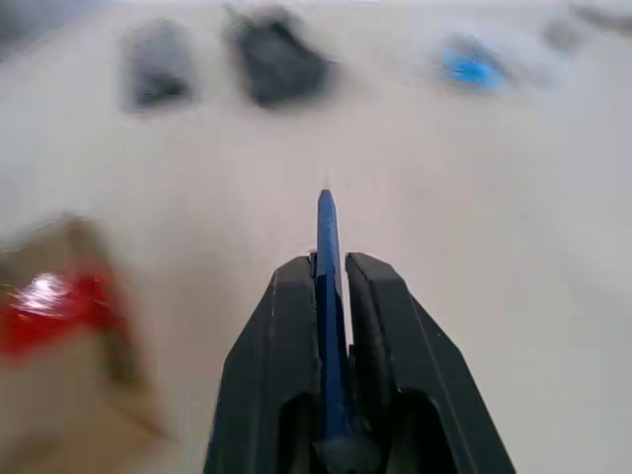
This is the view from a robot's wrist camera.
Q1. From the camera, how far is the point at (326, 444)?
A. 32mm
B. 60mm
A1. B

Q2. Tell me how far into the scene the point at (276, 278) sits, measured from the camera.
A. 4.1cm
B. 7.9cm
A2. B

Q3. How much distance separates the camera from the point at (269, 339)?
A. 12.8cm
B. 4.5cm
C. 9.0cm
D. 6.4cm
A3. D

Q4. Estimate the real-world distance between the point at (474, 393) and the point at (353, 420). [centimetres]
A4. 2.0cm

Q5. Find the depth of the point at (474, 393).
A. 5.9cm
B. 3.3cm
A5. A

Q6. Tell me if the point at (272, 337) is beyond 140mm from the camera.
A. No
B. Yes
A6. A

